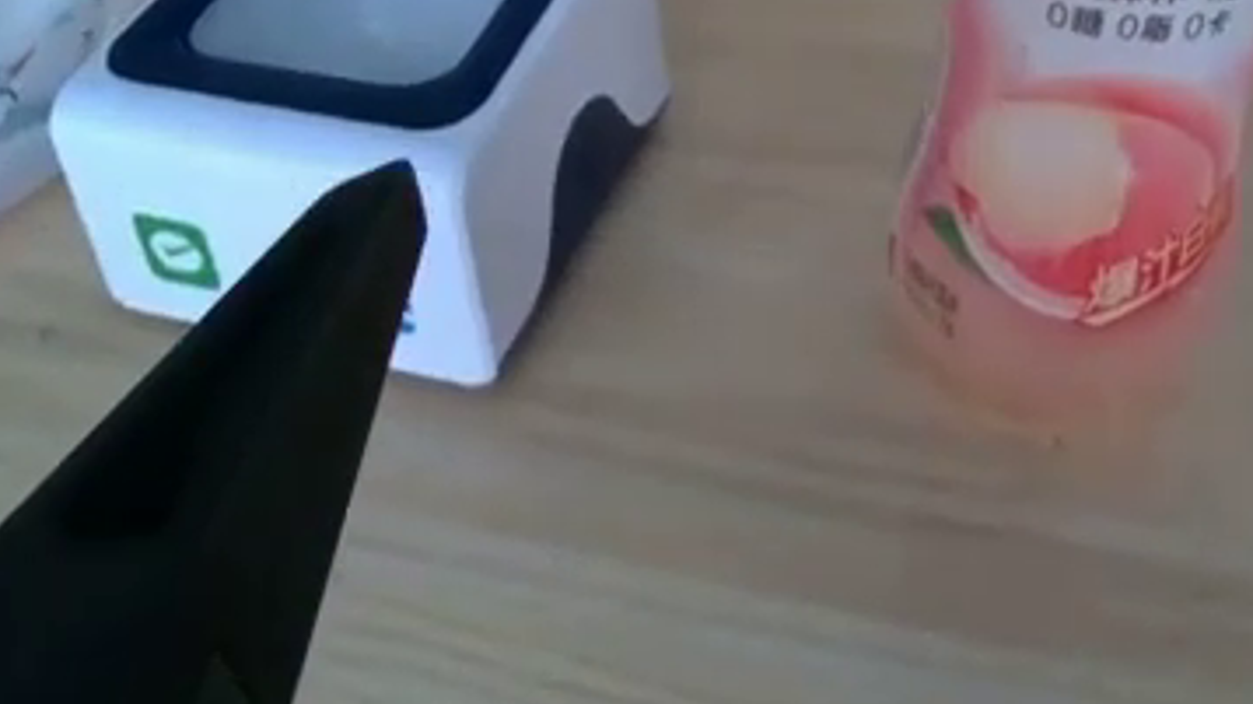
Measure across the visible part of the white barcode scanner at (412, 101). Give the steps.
Physical span ≈ 10.9 cm
Edge pixels: (119, 35), (631, 151)
Span in pixels = √((631 - 119)² + (151 - 35)²) = 525 px
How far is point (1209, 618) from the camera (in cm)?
20.7
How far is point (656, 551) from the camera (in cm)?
21.4
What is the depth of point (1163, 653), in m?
0.202
